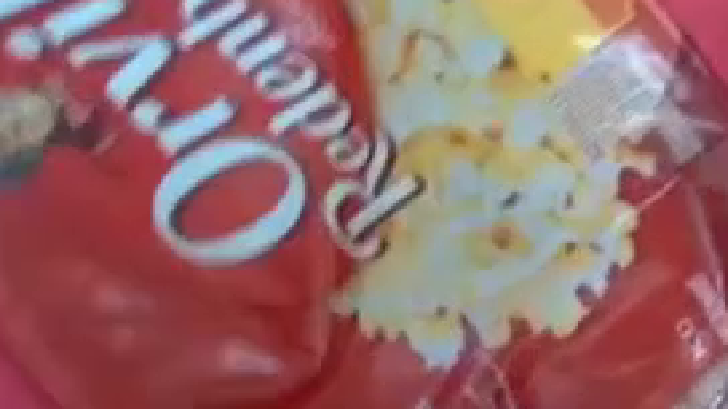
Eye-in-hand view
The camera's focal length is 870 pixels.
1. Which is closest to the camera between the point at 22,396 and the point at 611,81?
the point at 611,81
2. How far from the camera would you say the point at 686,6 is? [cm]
16.8 centimetres
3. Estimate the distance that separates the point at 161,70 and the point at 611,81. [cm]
5.7 centimetres
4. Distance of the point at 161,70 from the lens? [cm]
11.3 centimetres
